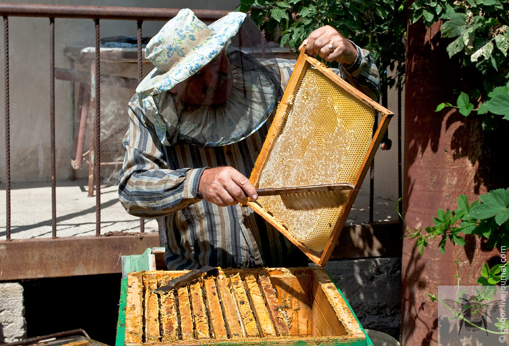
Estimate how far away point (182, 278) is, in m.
1.488
